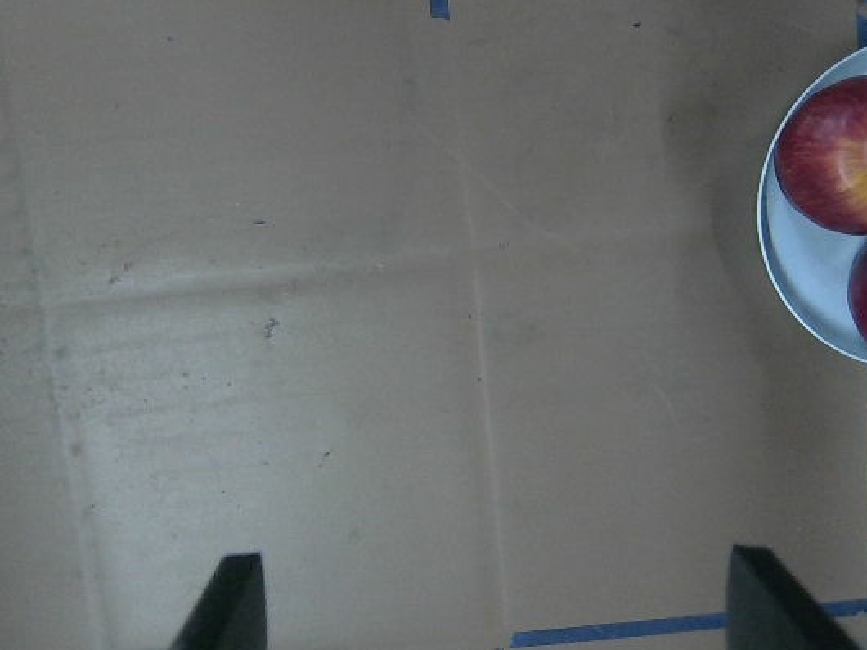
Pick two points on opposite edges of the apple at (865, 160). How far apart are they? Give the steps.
True size ≈ 7.7 cm
Edge pixels: (865, 76), (865, 233)
Size in pixels = 233 - 76 = 157 px
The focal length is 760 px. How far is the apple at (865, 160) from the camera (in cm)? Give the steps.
Depth = focal length × true size / size in pixels = 760 × 7.7 / 157 = 37.3 cm
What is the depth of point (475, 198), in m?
0.430
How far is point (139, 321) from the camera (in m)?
0.437
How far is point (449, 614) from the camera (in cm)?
45.7
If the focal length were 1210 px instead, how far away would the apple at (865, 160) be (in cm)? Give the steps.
Depth = focal length × true size / size in pixels = 1210 × 7.7 / 157 = 59.3 cm
